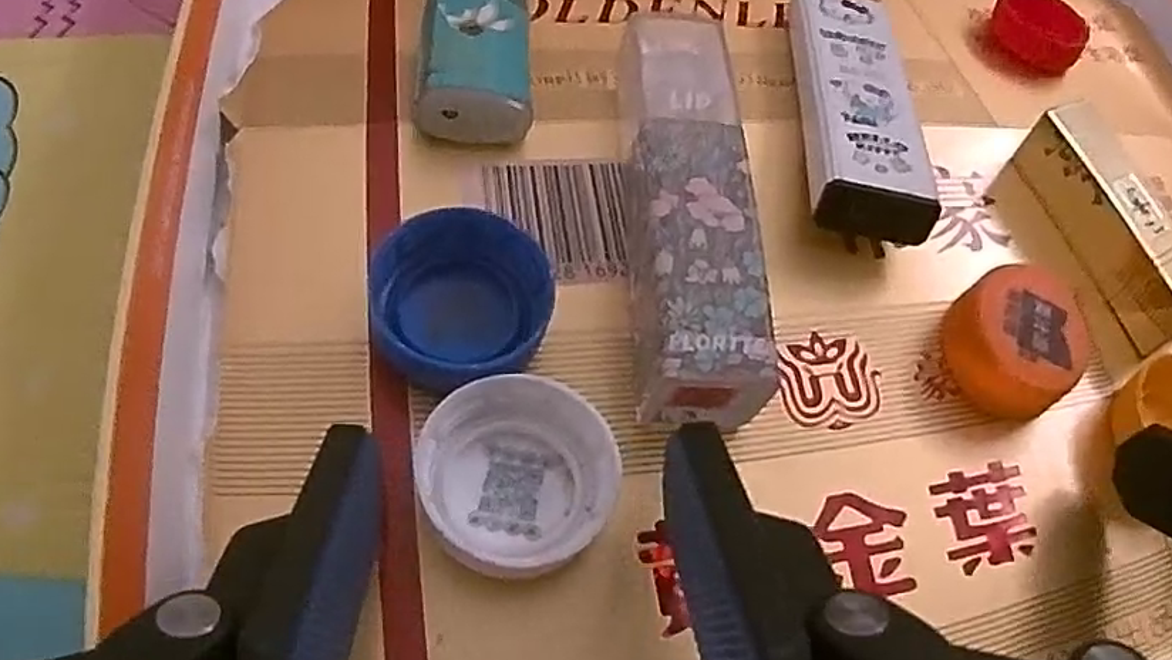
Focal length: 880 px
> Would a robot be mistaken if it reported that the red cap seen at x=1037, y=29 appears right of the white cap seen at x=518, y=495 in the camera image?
no
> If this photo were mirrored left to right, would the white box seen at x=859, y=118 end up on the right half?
no
